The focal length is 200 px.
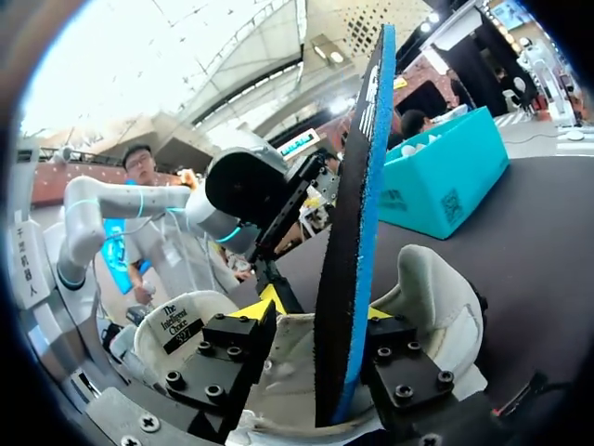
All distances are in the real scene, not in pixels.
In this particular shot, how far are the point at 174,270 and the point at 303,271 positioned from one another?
0.65 metres

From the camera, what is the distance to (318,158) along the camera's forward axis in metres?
0.18

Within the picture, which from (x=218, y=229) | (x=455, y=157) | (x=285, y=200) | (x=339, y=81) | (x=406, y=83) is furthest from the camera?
(x=339, y=81)

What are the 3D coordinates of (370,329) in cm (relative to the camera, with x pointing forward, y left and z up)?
(7.3, -2.6, -4.3)

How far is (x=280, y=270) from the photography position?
2.205ft

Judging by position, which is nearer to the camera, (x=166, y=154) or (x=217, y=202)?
(x=217, y=202)

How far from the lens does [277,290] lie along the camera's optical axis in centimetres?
16.5

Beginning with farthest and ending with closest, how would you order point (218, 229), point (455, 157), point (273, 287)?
point (218, 229), point (455, 157), point (273, 287)

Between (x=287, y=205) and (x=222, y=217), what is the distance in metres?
0.18

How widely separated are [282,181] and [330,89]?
701.4 centimetres

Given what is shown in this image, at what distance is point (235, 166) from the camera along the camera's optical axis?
0.560 feet

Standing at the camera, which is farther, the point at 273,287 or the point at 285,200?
the point at 285,200

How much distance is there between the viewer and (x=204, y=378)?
45 millimetres

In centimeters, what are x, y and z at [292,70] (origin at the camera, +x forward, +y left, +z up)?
(473.3, 55.8, 506.6)

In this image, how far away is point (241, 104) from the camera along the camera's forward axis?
5026mm

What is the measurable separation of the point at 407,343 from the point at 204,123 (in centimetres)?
654.2

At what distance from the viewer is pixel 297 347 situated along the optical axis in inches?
4.39

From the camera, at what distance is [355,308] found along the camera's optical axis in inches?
2.40

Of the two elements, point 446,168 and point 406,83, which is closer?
point 446,168

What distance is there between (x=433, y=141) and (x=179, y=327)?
352 mm

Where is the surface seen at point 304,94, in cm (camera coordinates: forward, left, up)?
(538.9, 17.8, 444.8)

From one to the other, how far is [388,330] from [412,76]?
7.28 metres

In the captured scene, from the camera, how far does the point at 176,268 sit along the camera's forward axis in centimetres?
73.9
